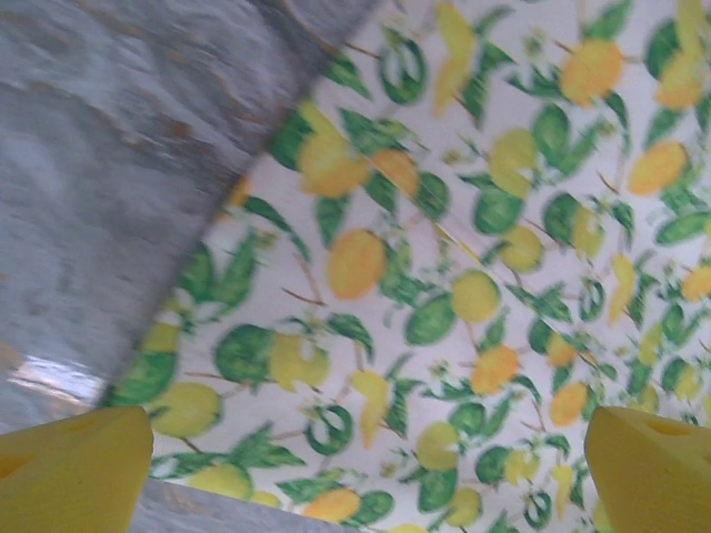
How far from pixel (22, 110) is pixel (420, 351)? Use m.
0.142
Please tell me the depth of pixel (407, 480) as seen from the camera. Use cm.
17.9
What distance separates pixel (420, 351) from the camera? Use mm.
166
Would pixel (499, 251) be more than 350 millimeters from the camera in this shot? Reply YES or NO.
NO
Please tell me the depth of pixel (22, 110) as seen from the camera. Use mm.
108
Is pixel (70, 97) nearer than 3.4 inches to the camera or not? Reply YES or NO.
NO
